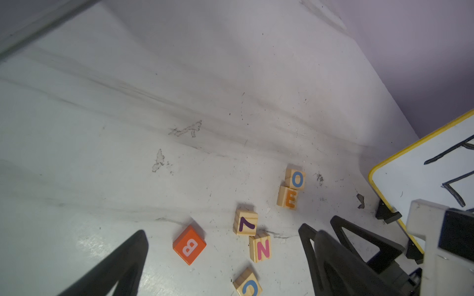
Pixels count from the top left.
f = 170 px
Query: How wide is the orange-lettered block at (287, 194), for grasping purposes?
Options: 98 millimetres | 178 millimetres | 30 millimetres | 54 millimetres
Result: 30 millimetres
